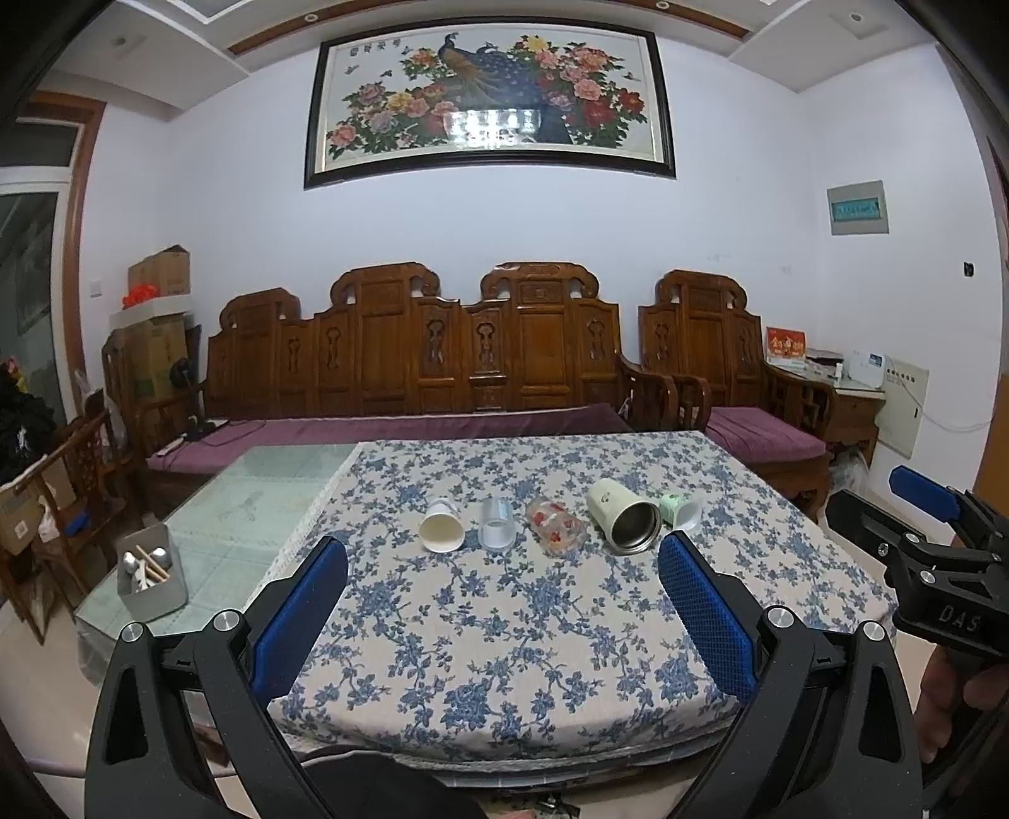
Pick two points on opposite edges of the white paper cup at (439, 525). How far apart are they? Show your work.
Real size ≈ 7.0 cm
Edges: (418, 534), (460, 518)
Apparent size = √((460 - 418)² + (534 - 518)²) = 45 px
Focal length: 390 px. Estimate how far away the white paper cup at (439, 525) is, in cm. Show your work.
Depth = focal length · real size / apparent size = 390 · 7.0 / 45 = 60.7 cm
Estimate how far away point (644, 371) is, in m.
1.349
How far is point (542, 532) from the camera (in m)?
0.590
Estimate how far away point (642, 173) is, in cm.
147.3
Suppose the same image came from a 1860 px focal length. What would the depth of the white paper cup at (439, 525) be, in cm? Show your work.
Depth = focal length · real size / apparent size = 1860 · 7.0 / 45 = 289.3 cm
